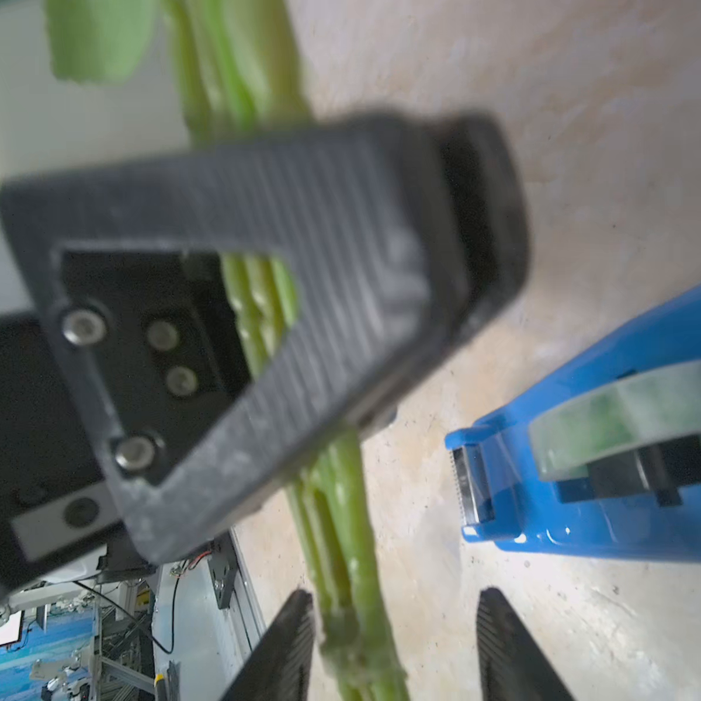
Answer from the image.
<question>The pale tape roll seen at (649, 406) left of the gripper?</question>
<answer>No</answer>
